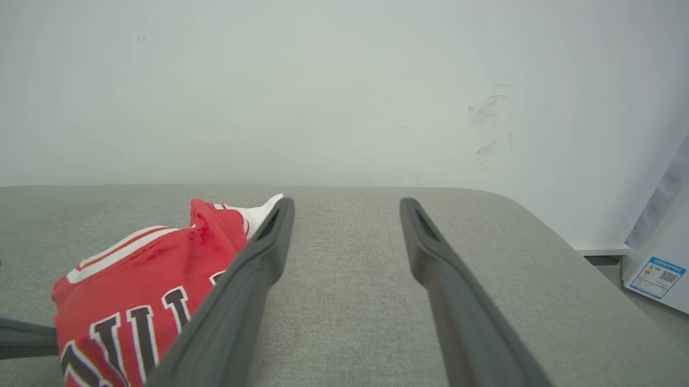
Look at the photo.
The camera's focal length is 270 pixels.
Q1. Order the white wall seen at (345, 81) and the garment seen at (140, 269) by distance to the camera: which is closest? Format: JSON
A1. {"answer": "garment"}

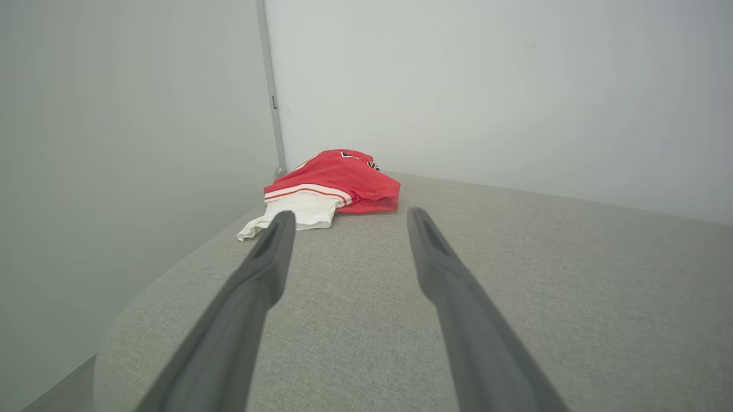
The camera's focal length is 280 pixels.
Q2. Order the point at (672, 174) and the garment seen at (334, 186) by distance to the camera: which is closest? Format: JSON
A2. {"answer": "garment seen at (334, 186)"}

